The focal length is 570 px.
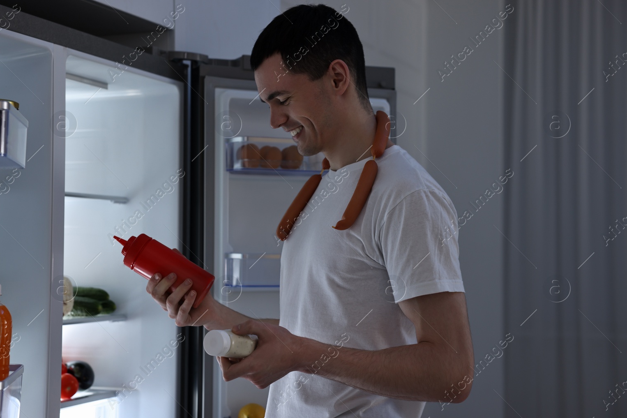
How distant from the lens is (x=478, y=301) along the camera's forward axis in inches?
114

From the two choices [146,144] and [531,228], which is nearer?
[146,144]

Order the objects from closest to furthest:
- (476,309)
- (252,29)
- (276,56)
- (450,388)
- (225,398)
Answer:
(450,388)
(276,56)
(225,398)
(252,29)
(476,309)

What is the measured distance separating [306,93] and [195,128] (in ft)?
3.14

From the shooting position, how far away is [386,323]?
1119 mm

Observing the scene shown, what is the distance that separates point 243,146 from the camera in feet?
6.89

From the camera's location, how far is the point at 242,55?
2337 mm

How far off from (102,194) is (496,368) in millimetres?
2014

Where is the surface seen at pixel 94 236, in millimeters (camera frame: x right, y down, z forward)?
(-828, 104, 2134)

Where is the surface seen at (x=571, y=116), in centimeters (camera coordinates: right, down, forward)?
(121, -43, 265)

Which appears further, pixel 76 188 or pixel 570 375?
pixel 570 375

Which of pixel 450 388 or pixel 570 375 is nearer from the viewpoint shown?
pixel 450 388

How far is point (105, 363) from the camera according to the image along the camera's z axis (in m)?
2.12

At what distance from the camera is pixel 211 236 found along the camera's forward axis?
6.75 ft

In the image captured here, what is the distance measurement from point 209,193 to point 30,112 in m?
0.66

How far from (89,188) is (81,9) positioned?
631 mm

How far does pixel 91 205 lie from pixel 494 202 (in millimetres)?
1901

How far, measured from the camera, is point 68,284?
194 cm

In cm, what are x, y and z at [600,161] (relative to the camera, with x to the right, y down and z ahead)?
(132, -22, 261)

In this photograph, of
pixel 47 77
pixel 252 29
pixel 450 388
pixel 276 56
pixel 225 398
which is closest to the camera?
pixel 450 388

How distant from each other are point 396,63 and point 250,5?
3.27 feet

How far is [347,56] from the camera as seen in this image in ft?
4.26

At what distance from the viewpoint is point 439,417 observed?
293 cm
